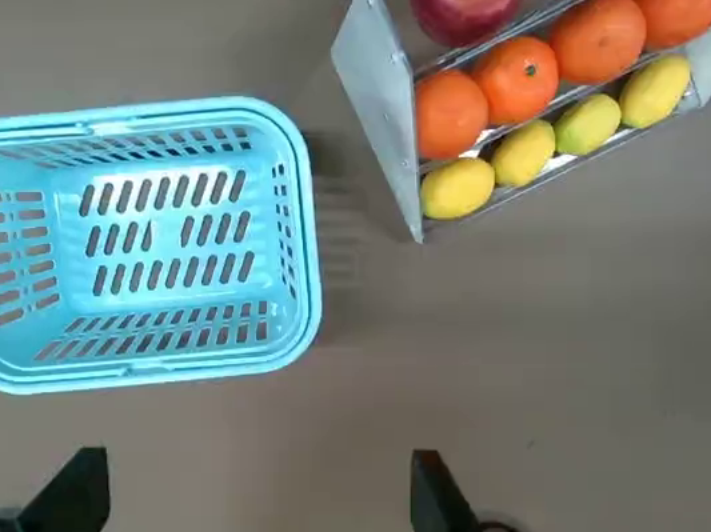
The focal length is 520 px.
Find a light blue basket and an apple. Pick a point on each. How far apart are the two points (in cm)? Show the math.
Light blue basket: at (120, 246), depth ~ 60.9 cm
Apple: at (462, 2), depth ~ 33.7 cm
Gap in the image plane ~ 34.1 cm
Depth gap = 60.9 - 33.7 = 27.2 cm
Total distance = sqrt(gap in the image plane**2 + depth gap**2) = sqrt(34.1**2 + 27.2**2) = 43.6 cm
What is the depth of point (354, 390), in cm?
64.9
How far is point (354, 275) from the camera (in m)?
0.623
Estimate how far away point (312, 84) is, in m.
0.581
